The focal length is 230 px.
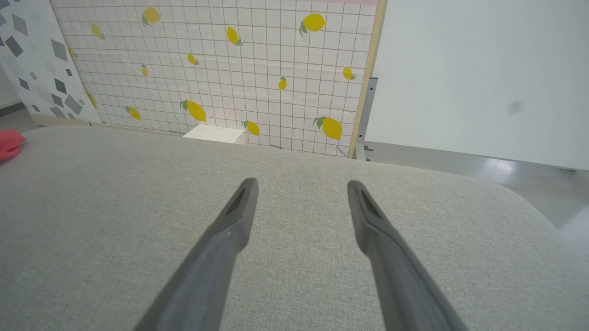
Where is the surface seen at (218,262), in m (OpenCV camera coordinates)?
(-0.025, 0.033, 0.074)

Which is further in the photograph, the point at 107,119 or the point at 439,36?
the point at 107,119

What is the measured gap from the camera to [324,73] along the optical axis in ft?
2.671

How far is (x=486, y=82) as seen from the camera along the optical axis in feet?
2.878

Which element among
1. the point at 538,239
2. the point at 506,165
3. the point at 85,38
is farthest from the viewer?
the point at 506,165

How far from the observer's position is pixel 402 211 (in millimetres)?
310

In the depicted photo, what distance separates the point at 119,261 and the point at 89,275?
0.093 feet

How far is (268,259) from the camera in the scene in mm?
241

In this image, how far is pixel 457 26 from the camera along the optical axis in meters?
0.798

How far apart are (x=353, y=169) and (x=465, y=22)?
81.8cm

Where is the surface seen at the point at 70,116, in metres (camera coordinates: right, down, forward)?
(-1.217, -0.253, 1.180)

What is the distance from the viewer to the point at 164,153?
1.359ft

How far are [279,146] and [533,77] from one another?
1037 millimetres

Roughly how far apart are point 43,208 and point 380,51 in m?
1.035

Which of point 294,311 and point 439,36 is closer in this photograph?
point 294,311

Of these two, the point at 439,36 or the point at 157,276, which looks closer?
the point at 157,276

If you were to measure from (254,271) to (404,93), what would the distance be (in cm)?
98.2

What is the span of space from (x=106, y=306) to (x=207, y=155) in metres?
0.261

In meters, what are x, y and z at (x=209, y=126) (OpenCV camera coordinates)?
(-0.389, -0.166, 1.029)

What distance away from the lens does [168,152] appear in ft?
1.362

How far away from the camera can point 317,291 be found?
0.215 m

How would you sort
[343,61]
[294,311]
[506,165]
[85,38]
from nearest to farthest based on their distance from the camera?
1. [294,311]
2. [343,61]
3. [85,38]
4. [506,165]

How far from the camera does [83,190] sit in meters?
0.314
